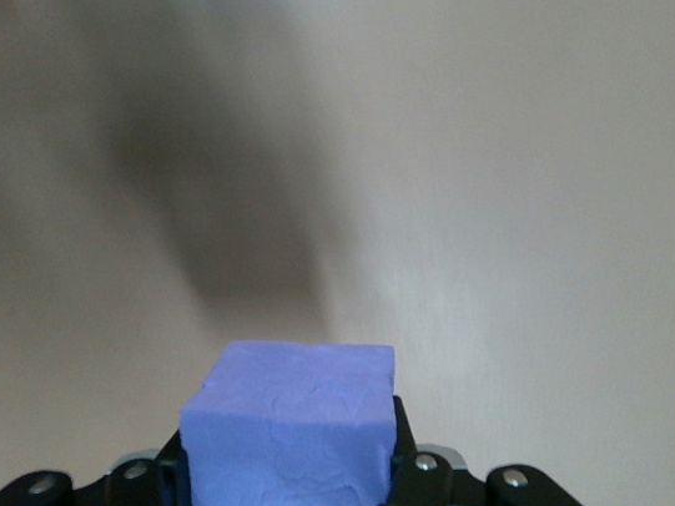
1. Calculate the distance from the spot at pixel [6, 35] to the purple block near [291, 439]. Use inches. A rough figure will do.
approximately 11 in
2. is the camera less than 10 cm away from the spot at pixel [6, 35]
nope
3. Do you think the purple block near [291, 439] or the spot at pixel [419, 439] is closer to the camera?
the purple block near [291, 439]
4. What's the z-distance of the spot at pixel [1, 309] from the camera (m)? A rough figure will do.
approximately 0.28 m
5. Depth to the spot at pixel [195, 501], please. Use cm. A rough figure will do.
approximately 12 cm
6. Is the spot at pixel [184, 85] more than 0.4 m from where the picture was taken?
nope
